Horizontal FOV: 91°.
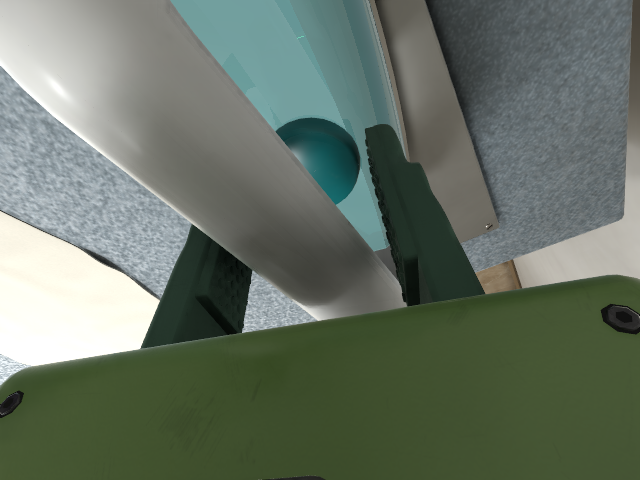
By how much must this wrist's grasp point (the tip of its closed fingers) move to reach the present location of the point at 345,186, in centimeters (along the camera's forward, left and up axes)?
(-0.6, -1.5, -1.5)

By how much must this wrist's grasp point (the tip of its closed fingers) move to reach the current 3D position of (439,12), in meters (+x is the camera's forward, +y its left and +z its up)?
(0.026, -0.067, 0.082)

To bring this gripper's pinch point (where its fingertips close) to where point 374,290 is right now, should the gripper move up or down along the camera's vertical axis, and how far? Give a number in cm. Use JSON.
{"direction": "down", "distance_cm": 5.4}

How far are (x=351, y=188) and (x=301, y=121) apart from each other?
35 mm

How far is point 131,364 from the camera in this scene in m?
0.05

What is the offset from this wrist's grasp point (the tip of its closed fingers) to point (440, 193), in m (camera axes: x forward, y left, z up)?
(0.099, -0.096, -0.003)

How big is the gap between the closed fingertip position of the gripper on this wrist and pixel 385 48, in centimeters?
7.8

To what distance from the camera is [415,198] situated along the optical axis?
0.279 feet

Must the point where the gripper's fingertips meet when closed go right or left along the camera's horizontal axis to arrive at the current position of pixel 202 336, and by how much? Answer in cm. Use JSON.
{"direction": "left", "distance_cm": 2.6}

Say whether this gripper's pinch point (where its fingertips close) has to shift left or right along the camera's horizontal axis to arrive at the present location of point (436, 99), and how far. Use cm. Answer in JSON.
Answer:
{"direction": "right", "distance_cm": 7.5}

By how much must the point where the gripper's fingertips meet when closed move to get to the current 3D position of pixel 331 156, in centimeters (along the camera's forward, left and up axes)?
(-1.6, -0.9, -0.5)

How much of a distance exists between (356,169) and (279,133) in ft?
0.11

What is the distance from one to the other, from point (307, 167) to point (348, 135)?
0.067ft

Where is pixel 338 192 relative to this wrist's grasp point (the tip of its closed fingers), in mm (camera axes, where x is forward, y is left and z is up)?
(-4, -12, -18)

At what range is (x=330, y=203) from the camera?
0.280 ft

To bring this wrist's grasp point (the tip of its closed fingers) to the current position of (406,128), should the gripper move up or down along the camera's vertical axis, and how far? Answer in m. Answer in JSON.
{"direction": "up", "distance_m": 0.034}

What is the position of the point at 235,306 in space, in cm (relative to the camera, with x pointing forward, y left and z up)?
(9.4, 2.5, -2.0)

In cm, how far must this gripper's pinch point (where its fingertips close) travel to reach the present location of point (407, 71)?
8.9

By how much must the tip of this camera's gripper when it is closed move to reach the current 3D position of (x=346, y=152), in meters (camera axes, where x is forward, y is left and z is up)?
(-0.017, -0.015, -0.004)

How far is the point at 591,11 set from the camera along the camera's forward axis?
168 mm
